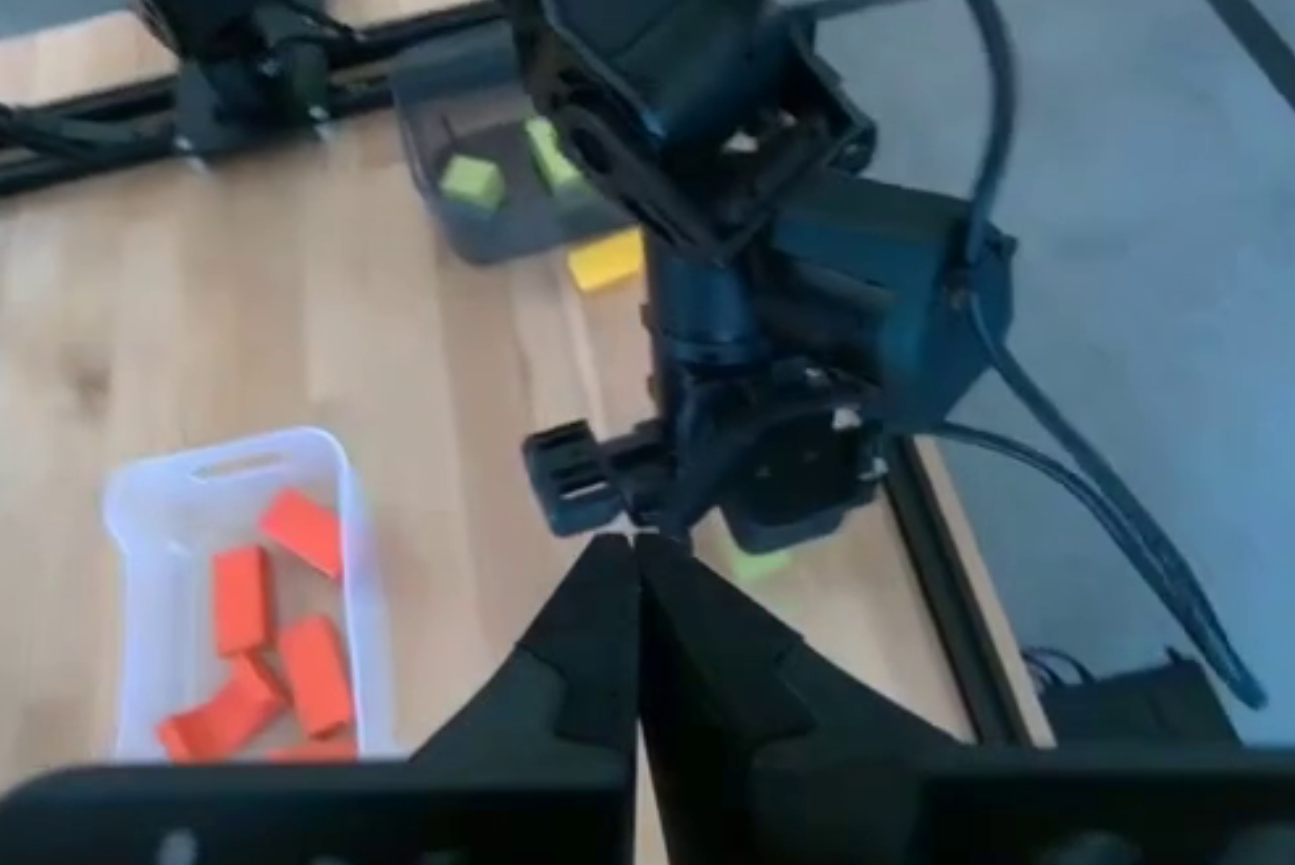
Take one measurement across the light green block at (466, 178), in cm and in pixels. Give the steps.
Actual size ≈ 4.3 cm
Endpoints: (445, 172), (506, 191)
Apparent size = √((506 - 445)² + (191 - 172)²) = 64 px
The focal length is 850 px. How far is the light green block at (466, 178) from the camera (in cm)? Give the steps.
Depth = focal length · actual size / apparent size = 850 · 4.3 / 64 = 57.1 cm
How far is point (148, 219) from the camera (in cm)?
65.1
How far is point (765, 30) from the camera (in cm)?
25.9
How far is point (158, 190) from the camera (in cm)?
66.3
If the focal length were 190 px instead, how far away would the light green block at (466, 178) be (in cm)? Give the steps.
Depth = focal length · actual size / apparent size = 190 · 4.3 / 64 = 12.8 cm
